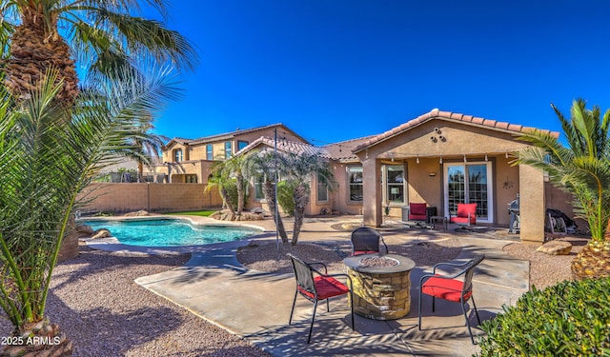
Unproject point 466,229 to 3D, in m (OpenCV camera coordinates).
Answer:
(6.96, 2.22, 13.05)

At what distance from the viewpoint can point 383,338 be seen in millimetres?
4223

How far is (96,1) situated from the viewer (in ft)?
24.7

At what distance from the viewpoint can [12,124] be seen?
116 inches

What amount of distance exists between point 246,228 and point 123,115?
13166 mm

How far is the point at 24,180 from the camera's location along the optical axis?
312 centimetres

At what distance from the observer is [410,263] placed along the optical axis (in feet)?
16.9

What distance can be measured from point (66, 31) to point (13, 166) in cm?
775

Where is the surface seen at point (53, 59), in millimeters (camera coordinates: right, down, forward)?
(-5831, -2766, 7031)

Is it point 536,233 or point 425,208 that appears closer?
point 536,233

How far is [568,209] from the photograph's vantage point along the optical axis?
40.1ft

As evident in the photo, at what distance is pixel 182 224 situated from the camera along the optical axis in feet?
64.5

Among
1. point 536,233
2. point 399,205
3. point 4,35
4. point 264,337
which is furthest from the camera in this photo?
point 399,205

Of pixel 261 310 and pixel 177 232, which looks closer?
pixel 261 310

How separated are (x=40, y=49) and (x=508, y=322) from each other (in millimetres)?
9673

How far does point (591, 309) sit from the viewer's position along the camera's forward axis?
2006mm

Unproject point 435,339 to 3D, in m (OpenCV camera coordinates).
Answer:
(1.80, 2.23, 4.20)

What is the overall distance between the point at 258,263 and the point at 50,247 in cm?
529

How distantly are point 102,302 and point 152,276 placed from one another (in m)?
1.62

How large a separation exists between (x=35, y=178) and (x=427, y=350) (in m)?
4.99

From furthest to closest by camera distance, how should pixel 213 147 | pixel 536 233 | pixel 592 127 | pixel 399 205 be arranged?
pixel 213 147
pixel 399 205
pixel 536 233
pixel 592 127

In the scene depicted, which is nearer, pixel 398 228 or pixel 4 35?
pixel 4 35

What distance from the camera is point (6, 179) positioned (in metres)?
2.98
